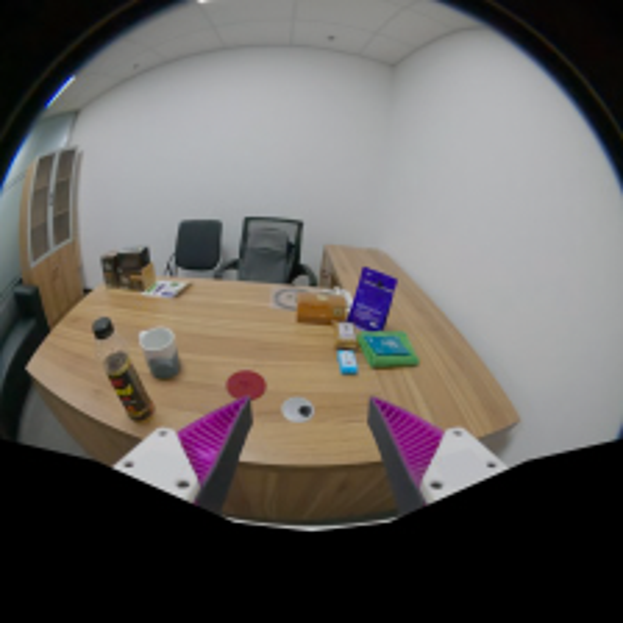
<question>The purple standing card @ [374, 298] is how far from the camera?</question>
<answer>Estimated at 29.7 inches.</answer>
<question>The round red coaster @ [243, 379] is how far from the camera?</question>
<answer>Estimated at 20.9 inches.</answer>
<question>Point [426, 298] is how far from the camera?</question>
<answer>Estimated at 43.8 inches.</answer>
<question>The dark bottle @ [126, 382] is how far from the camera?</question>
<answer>Estimated at 12.5 inches.</answer>
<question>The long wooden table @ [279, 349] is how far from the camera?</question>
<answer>Estimated at 25.7 inches.</answer>
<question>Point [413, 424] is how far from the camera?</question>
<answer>Estimated at 4.2 inches.</answer>
